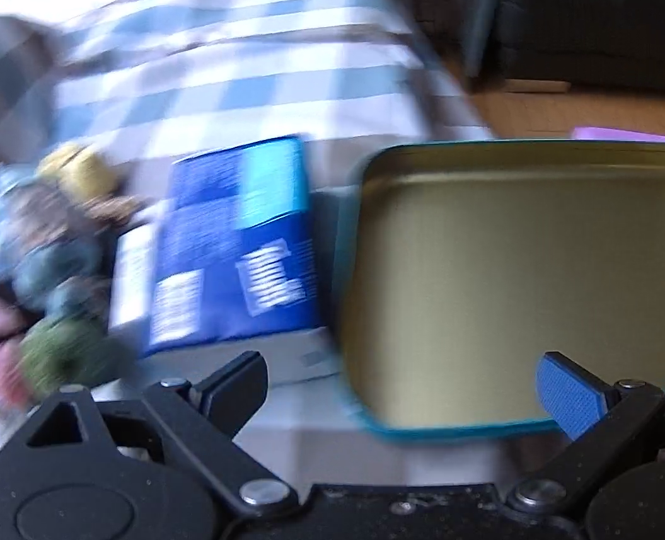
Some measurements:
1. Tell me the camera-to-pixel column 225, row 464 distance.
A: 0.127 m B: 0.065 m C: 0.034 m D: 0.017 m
B
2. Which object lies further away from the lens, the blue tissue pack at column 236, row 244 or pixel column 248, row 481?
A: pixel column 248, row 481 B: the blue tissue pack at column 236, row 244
B
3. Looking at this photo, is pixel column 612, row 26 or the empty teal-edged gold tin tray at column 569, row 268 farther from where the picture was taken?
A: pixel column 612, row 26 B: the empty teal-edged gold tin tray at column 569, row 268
A
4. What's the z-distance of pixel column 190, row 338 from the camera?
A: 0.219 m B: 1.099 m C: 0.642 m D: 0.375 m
A
